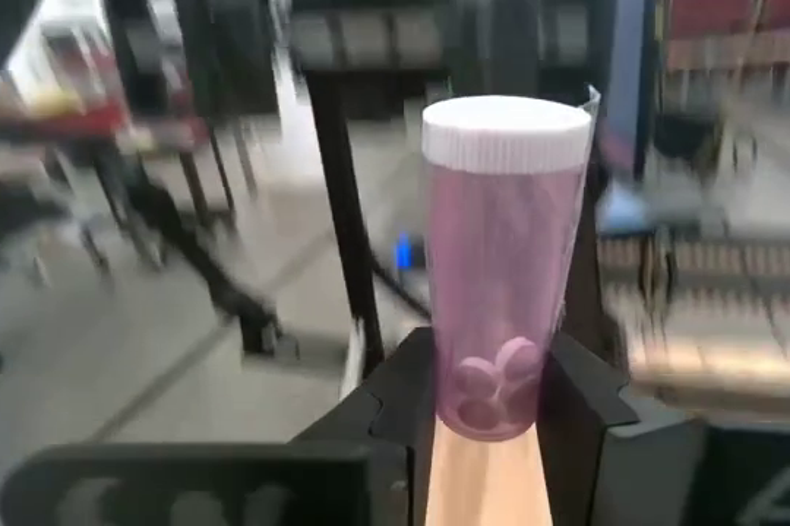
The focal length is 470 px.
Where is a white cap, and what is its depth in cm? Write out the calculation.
Position in the image: (493, 133)
Opposite edges: (423, 135), (590, 135)
Size in the image = 590 − 423 = 167 px
True size ≈ 2.5 cm
Distance = focal length × true size ÷ size in the image = 470 × 2.5 ÷ 167 = 7.0 cm
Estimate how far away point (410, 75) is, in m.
0.20
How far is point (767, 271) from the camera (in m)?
2.67
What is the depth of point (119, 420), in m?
2.09
